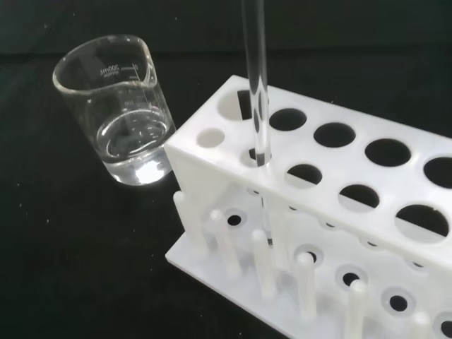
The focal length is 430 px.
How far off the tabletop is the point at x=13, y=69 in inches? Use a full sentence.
Measured up from the tabletop, the point at x=13, y=69 is at 0.0 inches.
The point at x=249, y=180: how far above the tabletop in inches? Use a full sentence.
Relative to the tabletop, the height of the point at x=249, y=180 is 3.4 inches.
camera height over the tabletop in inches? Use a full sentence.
The lens's height over the tabletop is 10.0 inches.
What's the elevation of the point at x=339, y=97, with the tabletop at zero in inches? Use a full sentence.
The point at x=339, y=97 is 0.0 inches above the tabletop.
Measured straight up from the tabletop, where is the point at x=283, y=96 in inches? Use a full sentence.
Measured up from the tabletop, the point at x=283, y=96 is at 3.4 inches.
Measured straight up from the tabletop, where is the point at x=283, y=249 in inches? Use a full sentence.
Relative to the tabletop, the height of the point at x=283, y=249 is 1.1 inches.
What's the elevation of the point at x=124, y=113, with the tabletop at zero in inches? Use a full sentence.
The point at x=124, y=113 is 2.8 inches above the tabletop.
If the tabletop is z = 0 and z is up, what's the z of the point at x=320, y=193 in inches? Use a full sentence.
The point at x=320, y=193 is 3.5 inches above the tabletop.
